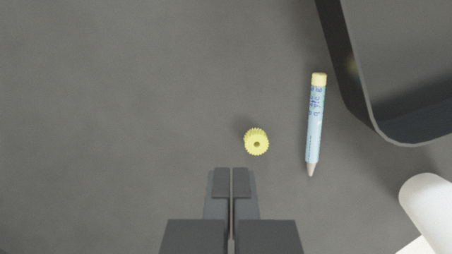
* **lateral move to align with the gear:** Right by 21 mm.
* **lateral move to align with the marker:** Right by 76 mm.
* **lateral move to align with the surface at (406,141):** Right by 138 mm.
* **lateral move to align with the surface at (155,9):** Left by 64 mm.
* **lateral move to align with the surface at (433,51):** Right by 175 mm.
